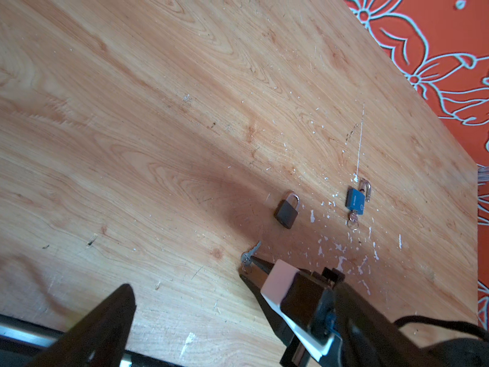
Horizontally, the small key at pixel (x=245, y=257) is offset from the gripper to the right.
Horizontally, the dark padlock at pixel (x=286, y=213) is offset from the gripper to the right.
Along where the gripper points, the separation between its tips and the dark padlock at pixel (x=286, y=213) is 7.5 inches.
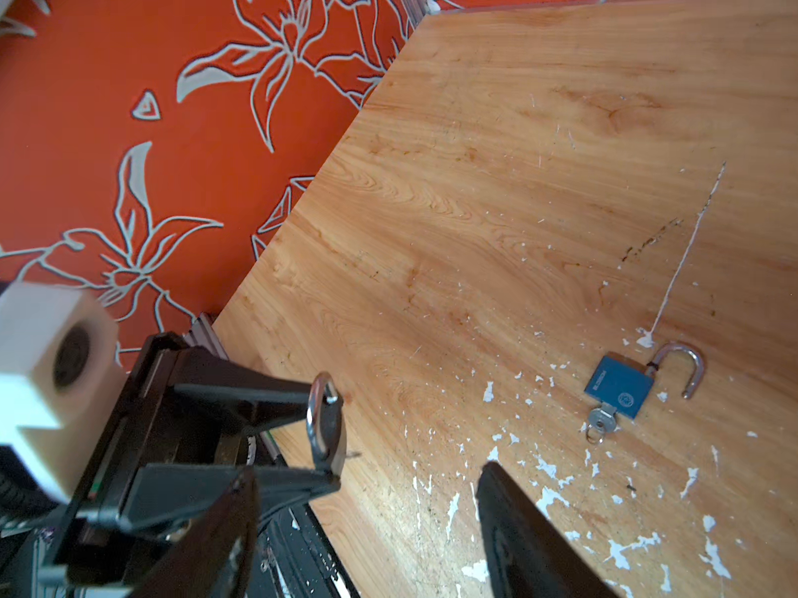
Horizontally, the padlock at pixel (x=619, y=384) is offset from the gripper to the right.
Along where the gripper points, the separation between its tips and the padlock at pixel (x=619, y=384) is 5.9 inches.
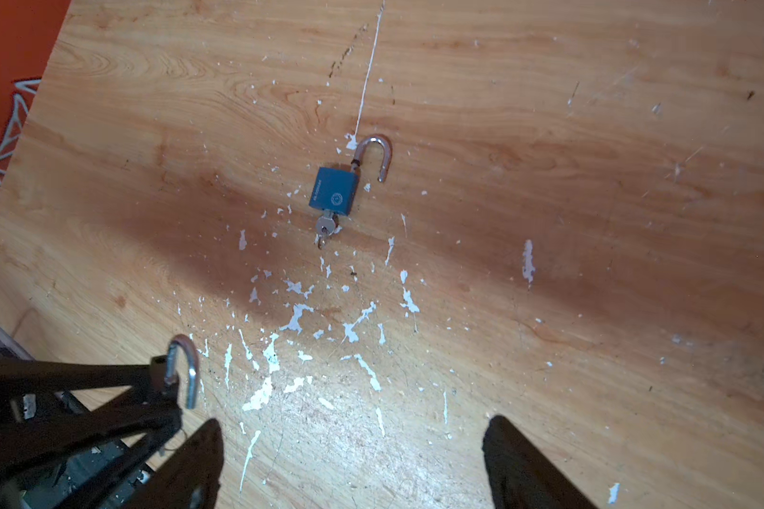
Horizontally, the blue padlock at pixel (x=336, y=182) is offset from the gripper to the left.
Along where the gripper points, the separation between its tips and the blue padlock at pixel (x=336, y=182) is 8.4 inches.
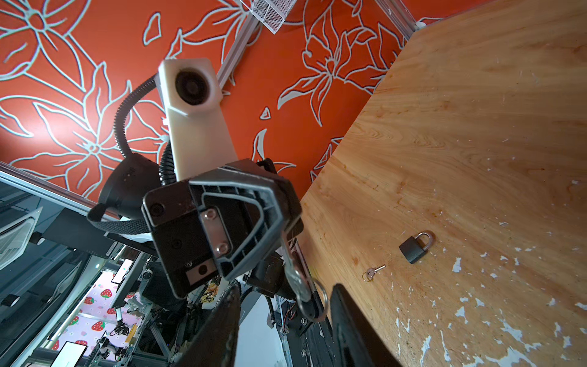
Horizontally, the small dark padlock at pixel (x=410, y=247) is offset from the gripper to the right.
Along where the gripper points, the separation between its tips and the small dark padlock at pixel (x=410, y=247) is 7.3 inches.
